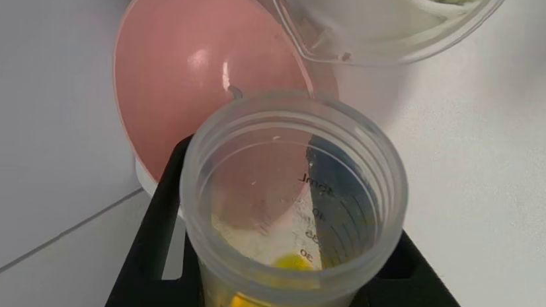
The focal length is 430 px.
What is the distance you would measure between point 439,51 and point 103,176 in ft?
0.975

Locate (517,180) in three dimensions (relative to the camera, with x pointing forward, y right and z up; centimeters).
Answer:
(23.9, 12.8, -1.5)

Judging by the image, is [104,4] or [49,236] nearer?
[104,4]

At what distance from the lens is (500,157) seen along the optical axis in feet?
0.785

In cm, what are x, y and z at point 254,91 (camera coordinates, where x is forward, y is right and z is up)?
(29.2, -1.3, 4.2)

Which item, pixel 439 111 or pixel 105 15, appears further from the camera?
pixel 105 15

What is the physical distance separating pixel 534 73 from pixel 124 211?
1.212ft

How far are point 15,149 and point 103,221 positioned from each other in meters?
0.141

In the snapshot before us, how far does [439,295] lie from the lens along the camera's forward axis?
7.8cm

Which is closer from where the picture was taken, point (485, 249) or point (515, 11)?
point (515, 11)

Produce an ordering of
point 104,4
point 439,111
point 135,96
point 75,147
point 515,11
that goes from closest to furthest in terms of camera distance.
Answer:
point 515,11
point 439,111
point 135,96
point 104,4
point 75,147

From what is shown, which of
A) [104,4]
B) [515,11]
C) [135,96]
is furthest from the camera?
[104,4]

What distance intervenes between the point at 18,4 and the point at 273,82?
0.552ft

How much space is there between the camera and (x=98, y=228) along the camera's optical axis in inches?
16.05

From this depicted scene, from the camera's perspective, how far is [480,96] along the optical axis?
9.18 inches

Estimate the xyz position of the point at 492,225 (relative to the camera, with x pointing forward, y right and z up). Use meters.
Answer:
(0.256, 0.124, -0.041)

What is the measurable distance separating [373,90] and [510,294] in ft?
0.477

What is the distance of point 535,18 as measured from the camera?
0.209m

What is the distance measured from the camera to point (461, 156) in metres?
0.250

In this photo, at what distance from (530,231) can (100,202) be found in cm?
34.1

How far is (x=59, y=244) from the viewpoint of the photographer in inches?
14.52

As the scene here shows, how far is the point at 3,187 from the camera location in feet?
0.964

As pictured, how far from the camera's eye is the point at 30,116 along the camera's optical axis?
291 millimetres
